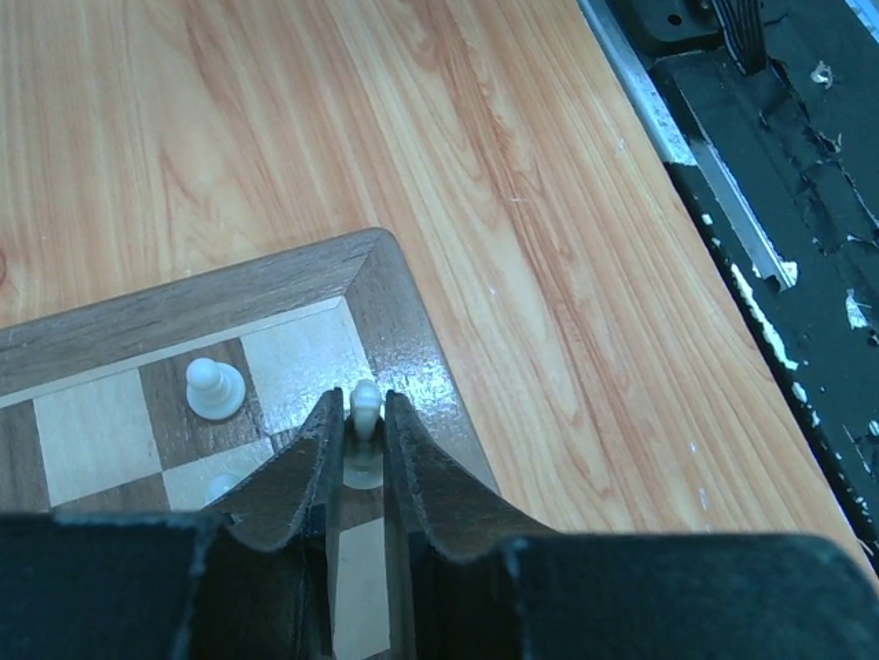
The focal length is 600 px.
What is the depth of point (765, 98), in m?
0.247
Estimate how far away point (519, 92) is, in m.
0.242
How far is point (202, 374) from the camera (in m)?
0.160
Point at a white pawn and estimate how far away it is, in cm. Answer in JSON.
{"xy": [213, 377], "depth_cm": 16.1}
